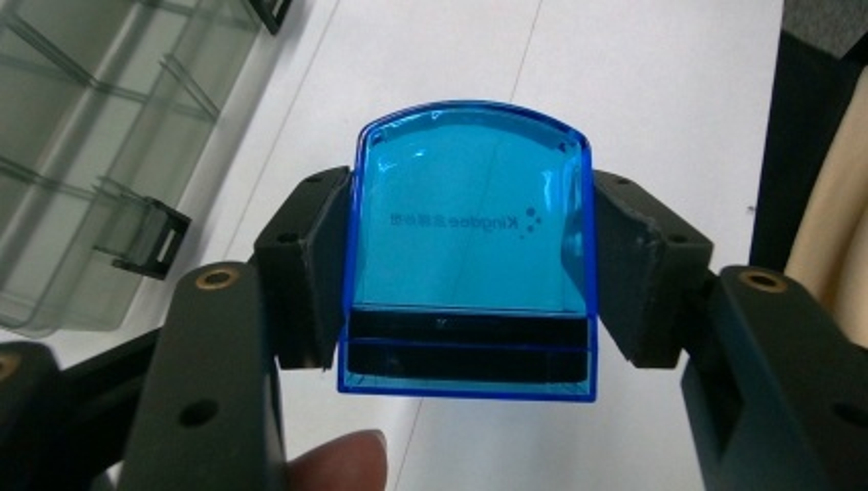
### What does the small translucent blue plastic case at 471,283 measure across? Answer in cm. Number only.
4.9

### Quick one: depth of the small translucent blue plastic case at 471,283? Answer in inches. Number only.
3.4

